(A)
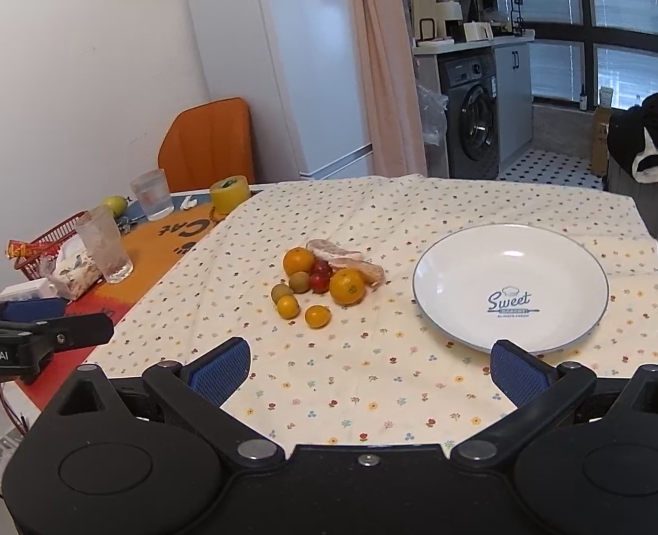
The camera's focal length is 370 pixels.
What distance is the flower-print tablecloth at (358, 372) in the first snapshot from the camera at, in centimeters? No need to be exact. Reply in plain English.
Its depth is about 33 centimetres.
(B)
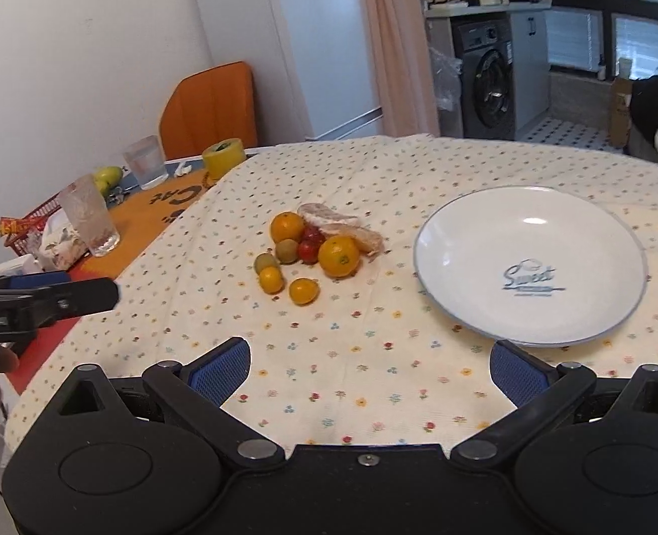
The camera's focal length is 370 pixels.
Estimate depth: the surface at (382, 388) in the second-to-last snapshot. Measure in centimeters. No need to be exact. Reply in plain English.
The surface at (382, 388) in the second-to-last snapshot sits about 32 centimetres away.
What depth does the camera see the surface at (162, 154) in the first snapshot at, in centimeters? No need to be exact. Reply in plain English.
It's roughly 133 centimetres from the lens.
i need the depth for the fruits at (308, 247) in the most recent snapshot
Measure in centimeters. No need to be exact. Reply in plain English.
The depth is 38 centimetres.
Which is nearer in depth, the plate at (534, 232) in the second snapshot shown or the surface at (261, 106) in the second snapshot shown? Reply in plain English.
That would be the plate at (534, 232) in the second snapshot shown.
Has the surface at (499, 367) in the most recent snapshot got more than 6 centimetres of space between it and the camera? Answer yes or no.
Yes.
